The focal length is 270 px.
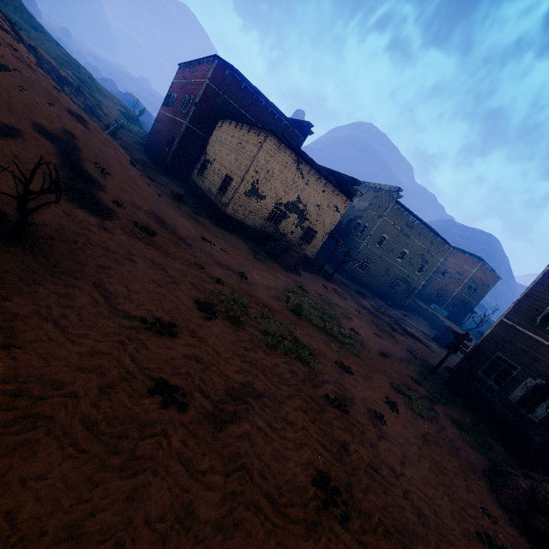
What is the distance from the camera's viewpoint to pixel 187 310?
7.46m

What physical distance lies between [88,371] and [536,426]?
16988 millimetres

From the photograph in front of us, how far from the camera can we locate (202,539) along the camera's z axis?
10.8 feet

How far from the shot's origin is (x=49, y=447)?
10.6ft

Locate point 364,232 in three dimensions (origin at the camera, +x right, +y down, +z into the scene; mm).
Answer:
(11879, -5461, 36031)

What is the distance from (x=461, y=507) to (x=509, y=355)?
1088 centimetres

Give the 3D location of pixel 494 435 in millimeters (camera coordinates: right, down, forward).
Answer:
(10402, 7603, 12977)

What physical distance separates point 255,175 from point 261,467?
17.6 metres

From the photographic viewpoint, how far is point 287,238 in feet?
76.0

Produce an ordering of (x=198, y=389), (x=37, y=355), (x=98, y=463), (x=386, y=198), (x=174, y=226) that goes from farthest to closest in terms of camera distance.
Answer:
(x=386, y=198)
(x=174, y=226)
(x=198, y=389)
(x=37, y=355)
(x=98, y=463)

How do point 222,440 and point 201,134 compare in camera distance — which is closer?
point 222,440

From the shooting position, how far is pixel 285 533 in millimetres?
3889

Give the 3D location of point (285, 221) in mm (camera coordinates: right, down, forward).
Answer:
(867, -4264, 22188)

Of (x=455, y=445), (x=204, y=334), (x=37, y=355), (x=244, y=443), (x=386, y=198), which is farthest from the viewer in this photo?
(x=386, y=198)

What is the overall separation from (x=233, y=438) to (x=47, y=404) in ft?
9.19

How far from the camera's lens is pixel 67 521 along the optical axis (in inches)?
110

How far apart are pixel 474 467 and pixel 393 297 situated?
3236 centimetres

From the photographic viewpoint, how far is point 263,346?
807 cm

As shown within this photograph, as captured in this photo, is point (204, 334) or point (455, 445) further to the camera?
point (455, 445)

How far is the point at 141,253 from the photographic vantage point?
8.91m

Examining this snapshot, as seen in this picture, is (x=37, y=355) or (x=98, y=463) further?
(x=37, y=355)

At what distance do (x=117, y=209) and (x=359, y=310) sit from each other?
18.2 m

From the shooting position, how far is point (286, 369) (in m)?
7.78
